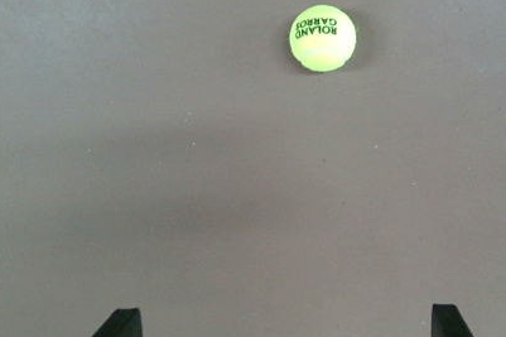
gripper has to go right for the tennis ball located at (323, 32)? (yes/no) Yes
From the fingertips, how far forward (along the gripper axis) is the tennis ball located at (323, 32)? Approx. 328 millimeters
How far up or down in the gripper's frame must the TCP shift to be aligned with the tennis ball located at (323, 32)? 133 millimeters up
